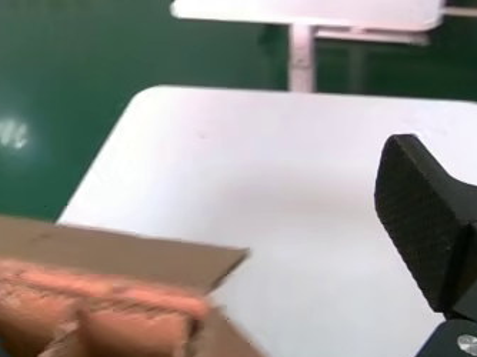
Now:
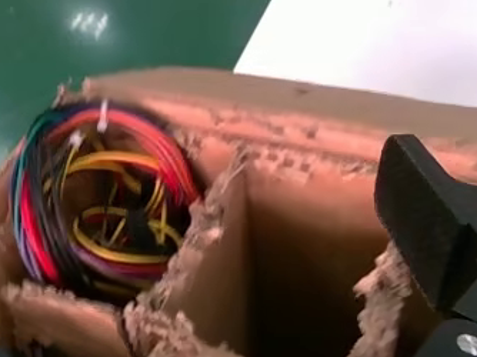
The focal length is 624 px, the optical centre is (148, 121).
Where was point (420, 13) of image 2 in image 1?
[227, 143]
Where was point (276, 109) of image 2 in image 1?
[3, 254]
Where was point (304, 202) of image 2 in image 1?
[30, 322]
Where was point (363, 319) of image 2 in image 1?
out of view
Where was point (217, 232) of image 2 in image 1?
out of view
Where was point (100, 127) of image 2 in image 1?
out of view
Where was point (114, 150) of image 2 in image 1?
out of view
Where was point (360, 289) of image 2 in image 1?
out of view
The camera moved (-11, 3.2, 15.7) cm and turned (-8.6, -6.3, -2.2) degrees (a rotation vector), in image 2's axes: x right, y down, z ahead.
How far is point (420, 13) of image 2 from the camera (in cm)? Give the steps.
In image 1: (227, 143)
Lens distortion: small
Corrected for the turn = (227, 143) rotated by (8.6, 6.3, 2.2) degrees = (300, 53)
Parallax in x = 300 - 420 = -120 px
Pixels from centre = 300 - 148 = 152 px
Depth = (focal length * move right - pixels from centre * move ahead) / parallax = (624 * (-11) - 152 * 15.7) / (-120) = (-6864 - 2386.4) / (-120) = -9250.4 / (-120) = 77.1 cm
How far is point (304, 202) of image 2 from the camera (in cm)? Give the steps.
In image 1: (30, 322)
Lens distortion: small
Corrected for the turn = (30, 322) rotated by (8.6, 6.3, 2.2) degrees = (97, 217)
Parallax in x = 97 - 304 = -207 px
Pixels from centre = 97 - 148 = -51 px
Depth = (focal length * move right - pixels from centre * move ahead) / parallax = (624 * (-11) - (-51) * 15.7) / (-207) = (-6864 - (-800.7)) / (-207) = -6063.3 / (-207) = 29.3 cm
